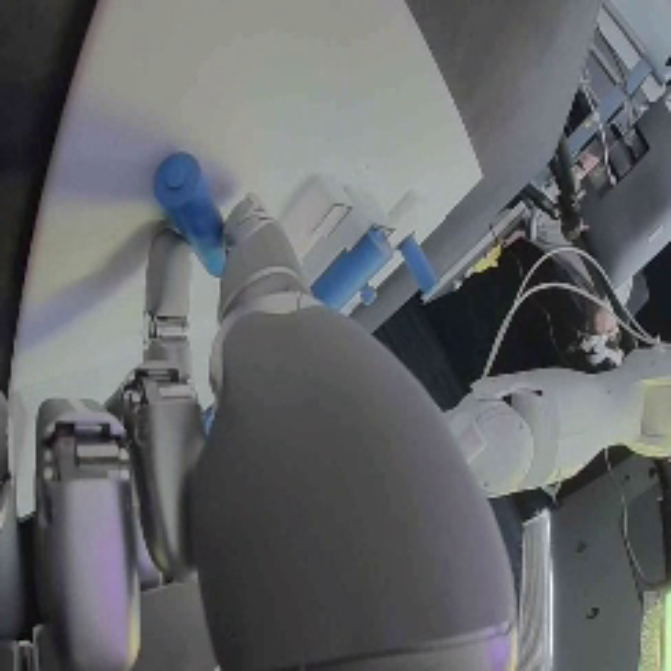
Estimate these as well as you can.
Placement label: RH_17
Question: Find the distance between the point at (171, 193) and the camera.
Answer: 92 mm

Question: What's the extra depth of the point at (488, 136) beyond the peg at pixel (188, 199)?
Answer: 196 mm

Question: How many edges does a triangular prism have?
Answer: Nine edges

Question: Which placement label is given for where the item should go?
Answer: The item should go to the place labelled RH_17.

Question: how far away is the point at (70, 122) from the camera in this shot
Answer: 61 mm

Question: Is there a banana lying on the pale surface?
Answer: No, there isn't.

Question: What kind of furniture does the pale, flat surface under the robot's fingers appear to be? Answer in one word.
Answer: Table

Question: Looking at this photo, what's the depth of the point at (518, 416)?
Answer: 397 mm

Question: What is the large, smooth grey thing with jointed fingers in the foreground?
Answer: A robot hand

